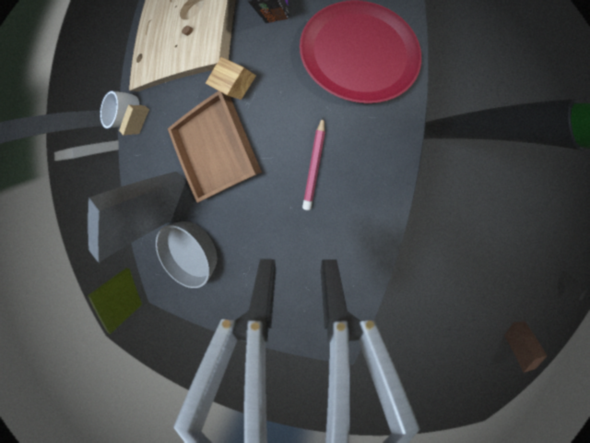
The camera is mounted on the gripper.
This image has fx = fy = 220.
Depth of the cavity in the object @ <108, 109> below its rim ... 5.0 cm
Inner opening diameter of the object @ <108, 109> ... 6.0 cm
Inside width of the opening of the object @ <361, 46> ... 14.2 cm
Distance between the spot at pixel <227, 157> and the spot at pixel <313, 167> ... 12.0 cm
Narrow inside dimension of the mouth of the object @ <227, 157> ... 9.4 cm
